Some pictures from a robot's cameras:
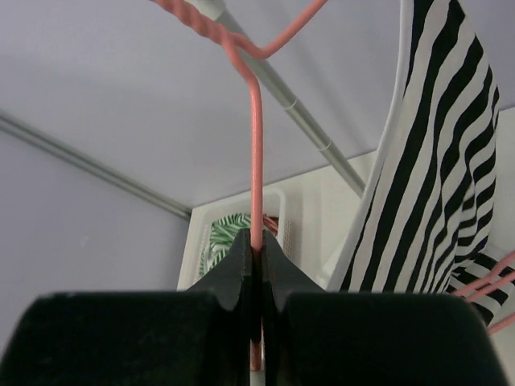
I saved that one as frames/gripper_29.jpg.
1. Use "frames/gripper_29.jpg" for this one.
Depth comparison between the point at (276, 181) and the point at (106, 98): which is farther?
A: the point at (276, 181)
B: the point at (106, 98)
A: the point at (276, 181)
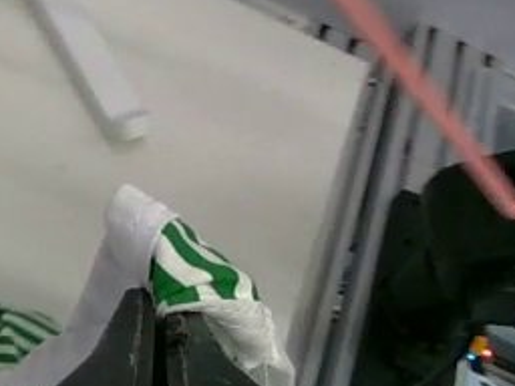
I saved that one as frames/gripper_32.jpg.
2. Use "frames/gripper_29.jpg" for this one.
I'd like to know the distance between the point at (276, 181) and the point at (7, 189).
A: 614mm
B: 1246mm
A: 614mm
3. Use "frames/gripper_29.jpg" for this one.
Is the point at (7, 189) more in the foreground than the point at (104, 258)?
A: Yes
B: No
A: Yes
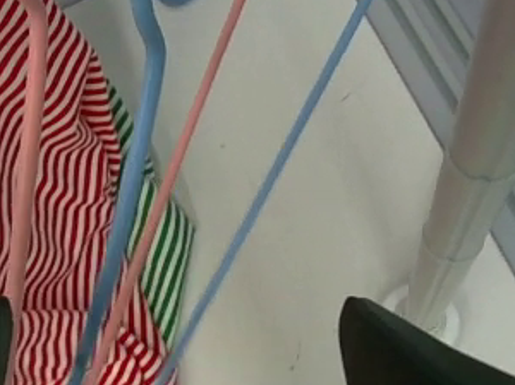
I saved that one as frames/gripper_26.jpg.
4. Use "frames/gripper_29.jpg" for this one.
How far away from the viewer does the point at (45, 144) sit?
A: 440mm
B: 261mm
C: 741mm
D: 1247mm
C: 741mm
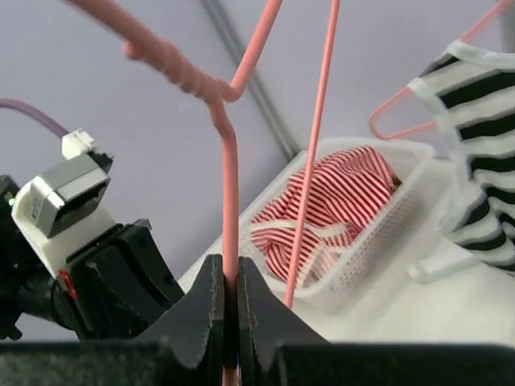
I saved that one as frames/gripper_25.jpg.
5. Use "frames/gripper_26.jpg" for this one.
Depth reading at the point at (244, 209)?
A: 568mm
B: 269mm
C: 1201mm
A: 568mm
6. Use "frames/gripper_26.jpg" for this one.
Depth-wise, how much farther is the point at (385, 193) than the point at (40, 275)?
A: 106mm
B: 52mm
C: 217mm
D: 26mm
A: 106mm
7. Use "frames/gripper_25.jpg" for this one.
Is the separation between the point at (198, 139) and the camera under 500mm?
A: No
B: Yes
A: No
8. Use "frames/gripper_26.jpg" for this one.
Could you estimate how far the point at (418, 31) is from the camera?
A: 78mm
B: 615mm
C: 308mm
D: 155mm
B: 615mm
